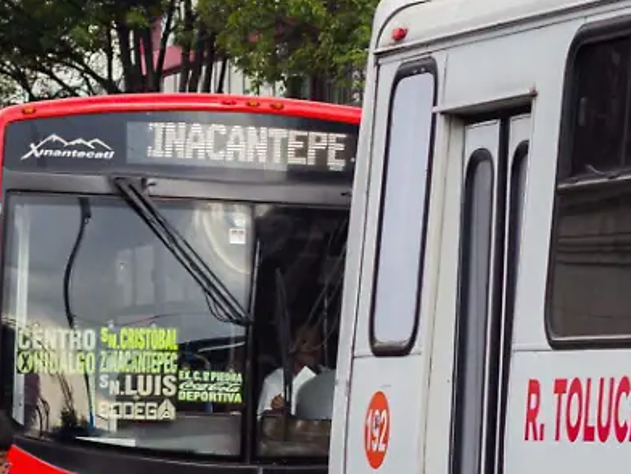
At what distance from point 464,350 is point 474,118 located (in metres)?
0.83

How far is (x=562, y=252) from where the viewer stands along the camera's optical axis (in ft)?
29.0

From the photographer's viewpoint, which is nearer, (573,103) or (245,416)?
(573,103)

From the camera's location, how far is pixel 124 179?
47.4ft

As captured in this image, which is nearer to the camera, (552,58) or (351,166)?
(552,58)

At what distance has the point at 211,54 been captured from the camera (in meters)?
40.1

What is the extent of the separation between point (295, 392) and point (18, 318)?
4.81 ft

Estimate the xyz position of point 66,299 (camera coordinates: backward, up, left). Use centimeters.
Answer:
(-1425, -32, 127)

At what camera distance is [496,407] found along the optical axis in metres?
9.14

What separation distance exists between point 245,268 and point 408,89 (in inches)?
171

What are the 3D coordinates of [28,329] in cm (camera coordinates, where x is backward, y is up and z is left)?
(-1419, -47, 146)

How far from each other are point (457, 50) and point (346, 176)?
16.4 feet

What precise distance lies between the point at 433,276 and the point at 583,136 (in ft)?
3.50

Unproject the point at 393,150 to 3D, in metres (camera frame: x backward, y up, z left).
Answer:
(-10.23, 0.32, -0.29)

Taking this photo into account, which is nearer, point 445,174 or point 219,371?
point 445,174

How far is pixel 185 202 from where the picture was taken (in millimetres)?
14447

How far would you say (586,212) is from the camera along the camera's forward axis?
8.75 meters

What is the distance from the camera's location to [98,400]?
1416 centimetres

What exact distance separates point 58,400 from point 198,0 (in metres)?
18.6

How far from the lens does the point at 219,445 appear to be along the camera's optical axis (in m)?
14.2

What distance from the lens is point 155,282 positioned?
14336 millimetres
